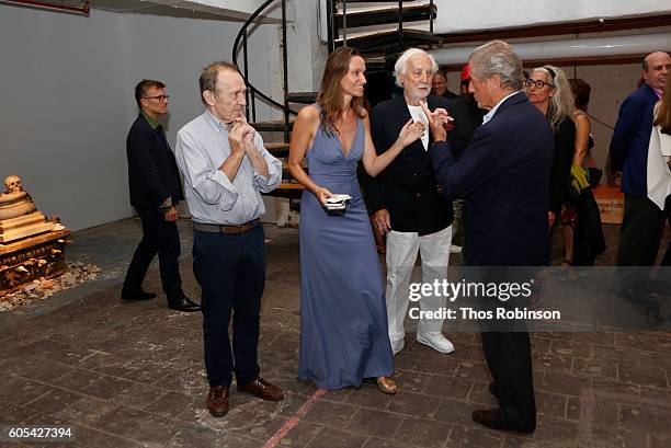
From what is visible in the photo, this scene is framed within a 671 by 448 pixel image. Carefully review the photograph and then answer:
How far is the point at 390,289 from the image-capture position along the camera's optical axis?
141 inches

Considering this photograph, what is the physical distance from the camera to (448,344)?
3.79m

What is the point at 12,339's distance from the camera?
4285mm

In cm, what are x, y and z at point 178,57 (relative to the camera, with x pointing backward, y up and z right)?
(-802, 229, -217)

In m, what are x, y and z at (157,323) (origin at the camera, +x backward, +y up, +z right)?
(-4.46, -0.77, -1.37)

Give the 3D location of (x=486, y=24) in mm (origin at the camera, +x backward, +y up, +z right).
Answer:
(-6559, 2248, 1698)

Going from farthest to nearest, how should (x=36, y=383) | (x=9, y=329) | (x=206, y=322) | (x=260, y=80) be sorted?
(x=260, y=80) > (x=9, y=329) > (x=36, y=383) > (x=206, y=322)

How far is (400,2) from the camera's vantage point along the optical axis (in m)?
5.57

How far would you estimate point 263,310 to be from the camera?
4.68 meters

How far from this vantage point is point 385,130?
3371 millimetres

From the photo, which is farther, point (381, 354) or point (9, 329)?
point (9, 329)

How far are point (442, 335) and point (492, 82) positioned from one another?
6.24 ft

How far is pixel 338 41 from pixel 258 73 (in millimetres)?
1775

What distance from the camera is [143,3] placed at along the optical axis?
747 cm

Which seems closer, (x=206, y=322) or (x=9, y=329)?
(x=206, y=322)

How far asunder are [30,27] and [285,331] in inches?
208

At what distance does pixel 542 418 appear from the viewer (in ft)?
9.78

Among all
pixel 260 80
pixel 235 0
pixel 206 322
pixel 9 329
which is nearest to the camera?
pixel 206 322

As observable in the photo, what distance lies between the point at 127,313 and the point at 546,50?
16.8 feet

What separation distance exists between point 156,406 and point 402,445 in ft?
4.55

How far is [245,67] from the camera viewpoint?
6809mm

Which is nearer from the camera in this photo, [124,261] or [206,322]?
[206,322]

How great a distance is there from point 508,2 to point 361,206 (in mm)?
4271
